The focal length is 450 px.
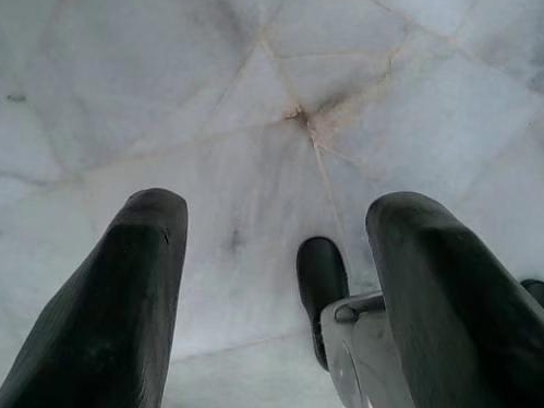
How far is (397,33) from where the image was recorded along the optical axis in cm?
64.5

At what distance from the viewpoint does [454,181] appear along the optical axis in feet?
2.130

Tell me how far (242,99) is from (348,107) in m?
0.155

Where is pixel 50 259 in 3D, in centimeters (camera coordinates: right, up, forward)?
(-33.3, -8.3, 65.9)

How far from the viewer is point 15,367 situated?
0.063 m

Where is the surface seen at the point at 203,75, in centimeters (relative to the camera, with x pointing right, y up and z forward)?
(-10.2, 19.1, 65.0)

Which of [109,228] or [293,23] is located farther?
[293,23]

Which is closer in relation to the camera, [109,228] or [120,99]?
[109,228]

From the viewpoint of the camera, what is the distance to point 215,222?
2.134 feet

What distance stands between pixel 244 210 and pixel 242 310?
145mm

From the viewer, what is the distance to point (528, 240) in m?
0.652

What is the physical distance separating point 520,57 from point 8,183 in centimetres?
78.2

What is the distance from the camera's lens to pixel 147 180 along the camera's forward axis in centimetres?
64.9

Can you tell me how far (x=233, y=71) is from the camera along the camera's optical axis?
0.649 m

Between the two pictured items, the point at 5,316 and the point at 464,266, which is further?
the point at 5,316

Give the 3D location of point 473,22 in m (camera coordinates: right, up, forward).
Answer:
(0.292, 0.264, 0.645)

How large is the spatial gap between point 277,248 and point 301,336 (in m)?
0.131

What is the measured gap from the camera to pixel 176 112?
649 millimetres

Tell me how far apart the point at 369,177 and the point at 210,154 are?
232 mm

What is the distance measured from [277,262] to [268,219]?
6.3cm

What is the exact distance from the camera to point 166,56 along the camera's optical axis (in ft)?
2.134
